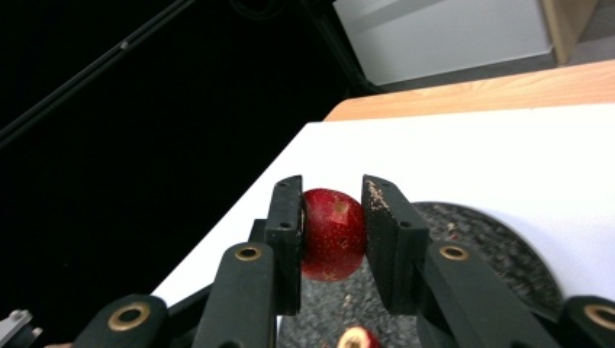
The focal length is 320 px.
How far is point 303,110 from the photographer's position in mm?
1232

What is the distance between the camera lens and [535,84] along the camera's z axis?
0.348m

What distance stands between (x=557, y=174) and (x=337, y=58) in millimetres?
1082

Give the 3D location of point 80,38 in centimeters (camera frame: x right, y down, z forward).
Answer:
(-60.8, -36.4, 83.9)

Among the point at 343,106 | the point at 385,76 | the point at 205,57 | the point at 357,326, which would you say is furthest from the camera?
the point at 385,76

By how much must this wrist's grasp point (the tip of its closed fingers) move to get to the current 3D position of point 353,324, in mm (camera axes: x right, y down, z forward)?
(28, 114, 140)

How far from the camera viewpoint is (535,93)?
1.103 ft

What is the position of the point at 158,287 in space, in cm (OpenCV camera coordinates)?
(-23.8, 18.3, 50.3)

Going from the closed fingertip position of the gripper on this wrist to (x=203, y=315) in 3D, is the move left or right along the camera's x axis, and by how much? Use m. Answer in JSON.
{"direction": "left", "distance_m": 0.025}

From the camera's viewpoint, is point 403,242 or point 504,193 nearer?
point 403,242

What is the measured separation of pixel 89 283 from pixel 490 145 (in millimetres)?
1067

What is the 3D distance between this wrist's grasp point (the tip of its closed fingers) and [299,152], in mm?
437

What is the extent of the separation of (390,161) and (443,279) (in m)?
0.341

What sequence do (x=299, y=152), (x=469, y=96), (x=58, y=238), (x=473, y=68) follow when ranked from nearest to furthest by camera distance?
(x=469, y=96) → (x=299, y=152) → (x=58, y=238) → (x=473, y=68)

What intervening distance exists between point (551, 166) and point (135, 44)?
1016 millimetres

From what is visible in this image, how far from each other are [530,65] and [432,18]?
1.352 feet

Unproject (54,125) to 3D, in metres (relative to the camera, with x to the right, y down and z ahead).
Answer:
(-0.668, -0.128, 0.827)

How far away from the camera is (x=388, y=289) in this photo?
0.078 metres

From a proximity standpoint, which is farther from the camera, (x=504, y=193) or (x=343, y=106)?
(x=343, y=106)

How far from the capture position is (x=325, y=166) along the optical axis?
47.0 centimetres

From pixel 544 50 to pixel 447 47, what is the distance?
34.0 centimetres

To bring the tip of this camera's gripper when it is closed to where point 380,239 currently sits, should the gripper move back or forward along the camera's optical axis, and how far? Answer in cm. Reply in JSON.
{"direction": "back", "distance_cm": 2.9}

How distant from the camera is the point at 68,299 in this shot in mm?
881

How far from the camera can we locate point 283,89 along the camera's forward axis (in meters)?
1.170

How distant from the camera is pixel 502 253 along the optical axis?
0.210 meters

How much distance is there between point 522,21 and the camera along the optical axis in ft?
3.601

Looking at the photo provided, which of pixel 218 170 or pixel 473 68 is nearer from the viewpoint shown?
pixel 218 170
